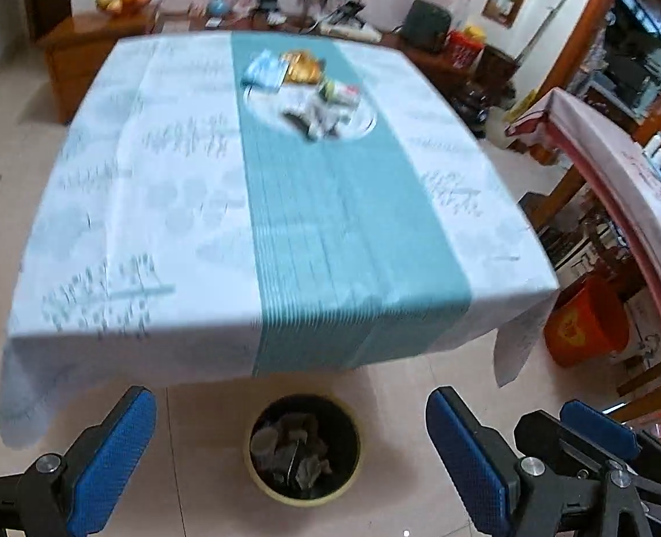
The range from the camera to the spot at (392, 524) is 29.4 in.
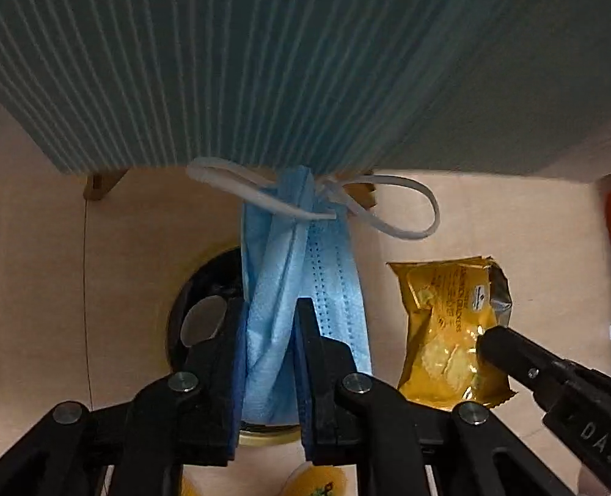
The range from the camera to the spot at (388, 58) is 3.2 in.
